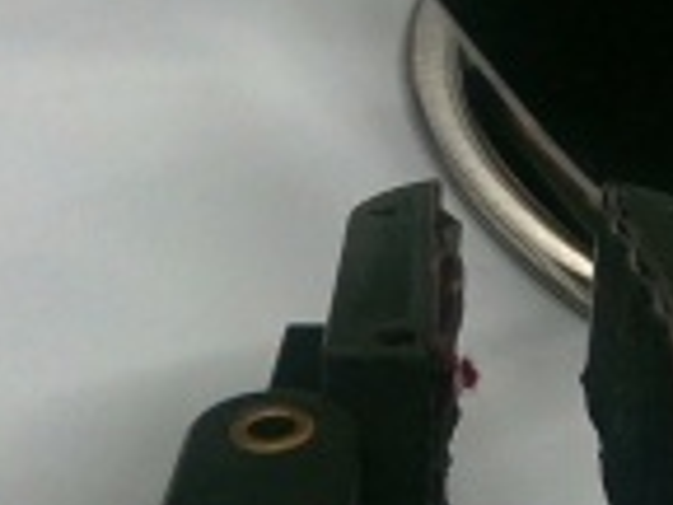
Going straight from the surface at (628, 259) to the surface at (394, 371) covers 1.1 inches.
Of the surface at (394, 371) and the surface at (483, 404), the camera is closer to the surface at (394, 371).
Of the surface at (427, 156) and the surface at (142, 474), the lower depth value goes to the surface at (142, 474).
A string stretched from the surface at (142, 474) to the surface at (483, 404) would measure 1.9 inches.
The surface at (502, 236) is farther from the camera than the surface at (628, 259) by 3.1 inches.
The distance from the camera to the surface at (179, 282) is 6.1 inches.
